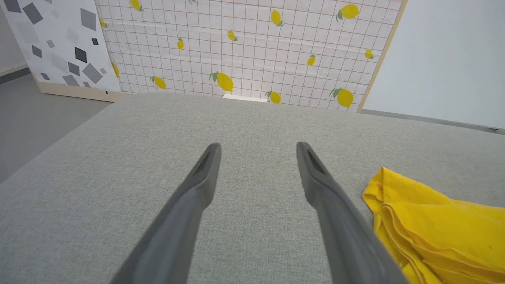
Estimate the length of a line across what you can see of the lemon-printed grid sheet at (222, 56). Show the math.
Actual size: about 123.3 cm
Endpoints: (110, 56), (380, 56)
Size in the image = 380 - 110 = 270 px
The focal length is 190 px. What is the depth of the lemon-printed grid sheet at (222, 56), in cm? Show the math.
Depth = focal length * actual size / size in the image = 190 * 123.3 / 270 = 86.8 cm
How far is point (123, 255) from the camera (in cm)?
17.1
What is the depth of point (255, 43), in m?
0.819
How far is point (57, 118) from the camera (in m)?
0.930
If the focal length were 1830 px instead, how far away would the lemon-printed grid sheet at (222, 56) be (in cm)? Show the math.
Depth = focal length * actual size / size in the image = 1830 * 123.3 / 270 = 835.7 cm
